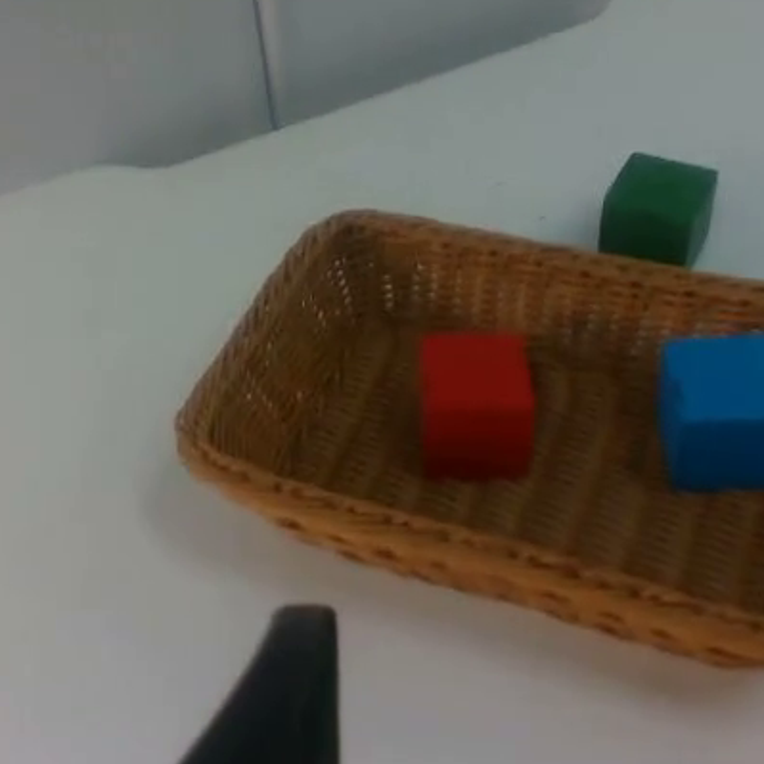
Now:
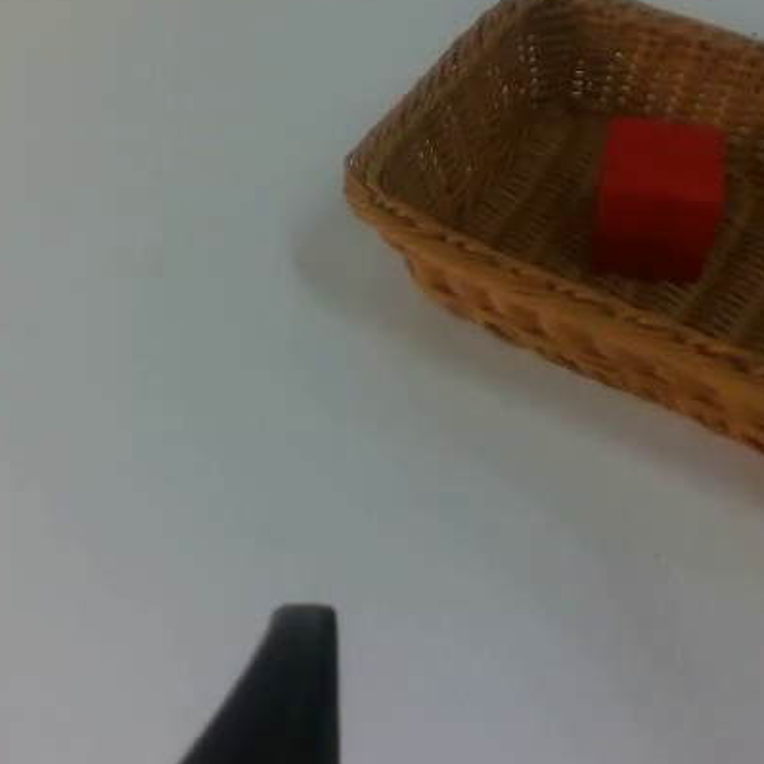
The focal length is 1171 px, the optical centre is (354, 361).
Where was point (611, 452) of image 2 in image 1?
[475, 663]
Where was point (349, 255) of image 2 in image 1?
[197, 499]
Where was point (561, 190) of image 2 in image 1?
[390, 402]
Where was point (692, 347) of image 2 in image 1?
[525, 561]
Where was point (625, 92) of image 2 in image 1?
[432, 299]
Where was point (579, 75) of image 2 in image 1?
[388, 289]
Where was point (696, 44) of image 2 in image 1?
[486, 253]
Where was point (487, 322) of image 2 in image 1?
[337, 549]
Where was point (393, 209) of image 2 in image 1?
[227, 465]
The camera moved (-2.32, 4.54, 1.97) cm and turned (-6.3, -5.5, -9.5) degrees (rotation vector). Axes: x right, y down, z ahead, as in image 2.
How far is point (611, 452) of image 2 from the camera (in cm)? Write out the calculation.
Same point in image 1: (475, 663)
Lens distortion: small
With the camera's turn undone = (475, 663) rotated by (6.3, 5.5, 9.5) degrees = (545, 557)
Parallax in y = 557 - 452 = 105 px
Pixels from centre = 557 - 361 = 196 px
Depth = (focal length · move down - pixels from centre · move ahead) / parallax = (1171 · 4.54 - 196 · 1.97) / 105 = (5316.34 - 386.12) / 105 = 4930.22 / 105 = 47.0 cm
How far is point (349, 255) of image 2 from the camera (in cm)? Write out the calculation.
Same point in image 1: (197, 499)
Lens distortion: small
With the camera's turn undone = (197, 499) rotated by (6.3, 5.5, 9.5) degrees = (301, 351)
Parallax in y = 351 - 255 = 96 px
Pixels from centre = 351 - 361 = -10 px
Depth = (focal length · move down - pixels from centre · move ahead) / parallax = (1171 · 4.54 - (-10) · 1.97) / 96 = (5316.34 - (-19.7)) / 96 = 5336.04 / 96 = 55.6 cm
